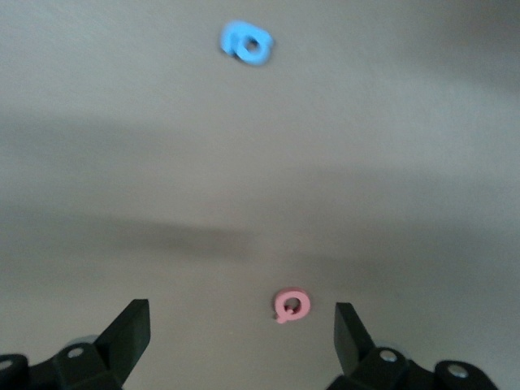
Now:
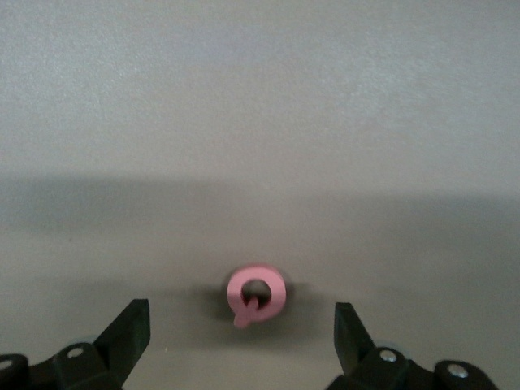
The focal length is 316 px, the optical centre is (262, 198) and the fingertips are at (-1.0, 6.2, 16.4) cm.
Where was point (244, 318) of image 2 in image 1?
[284, 319]
